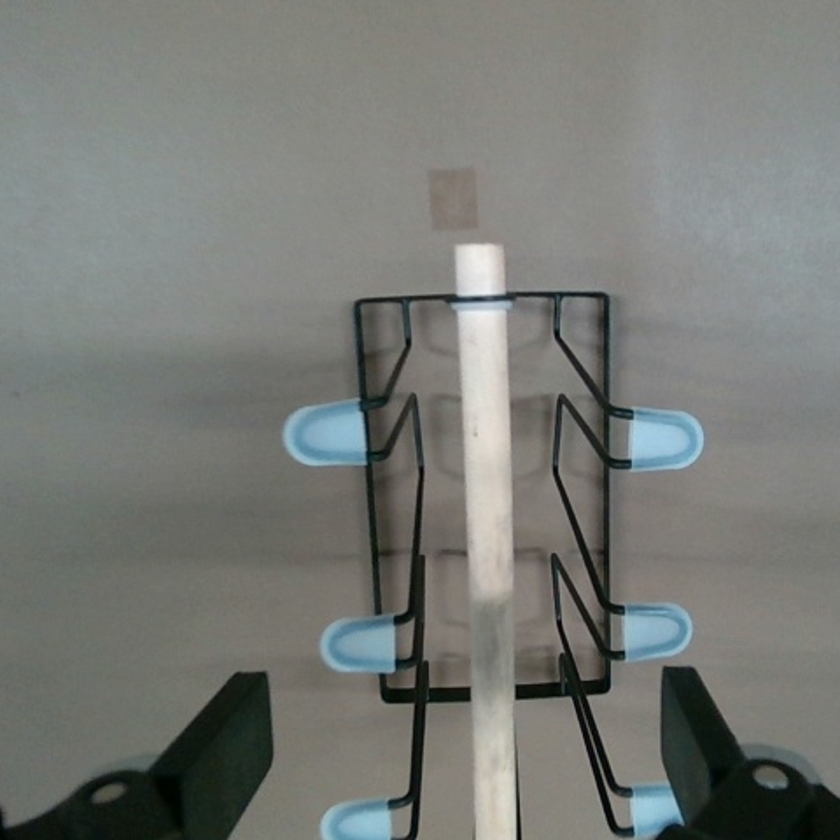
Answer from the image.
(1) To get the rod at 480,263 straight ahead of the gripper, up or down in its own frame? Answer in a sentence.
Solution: For pointing at the rod at 480,263, the required vertical shift in the end effector's frame is up.
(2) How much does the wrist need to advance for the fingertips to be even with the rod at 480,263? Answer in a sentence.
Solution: Along the tool axis, the rod at 480,263 sits beyond the tool tip by 24 mm.
